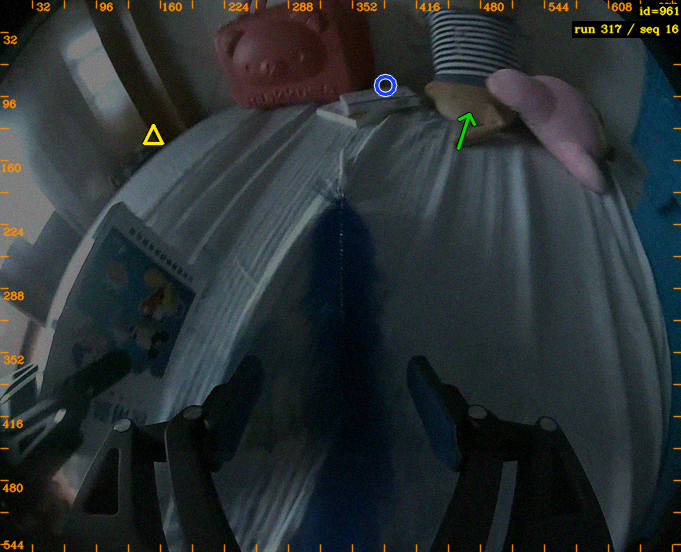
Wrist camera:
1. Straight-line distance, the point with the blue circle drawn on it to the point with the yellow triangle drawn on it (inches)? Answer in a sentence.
In the real scene, the point with the blue circle drawn on it and the point with the yellow triangle drawn on it are separated by 27.1 inches, point to point.
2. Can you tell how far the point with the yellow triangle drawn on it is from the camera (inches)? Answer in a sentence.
The point with the yellow triangle drawn on it appears at a camera distance of 22.1 inches.
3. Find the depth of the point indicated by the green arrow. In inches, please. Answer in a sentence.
The photo places the point indicated by the green arrow at a depth of 11.4 inches.
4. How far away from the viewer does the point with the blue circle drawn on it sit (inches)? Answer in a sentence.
The z-distance from the camera to the point with the blue circle drawn on it is 17.4 inches.
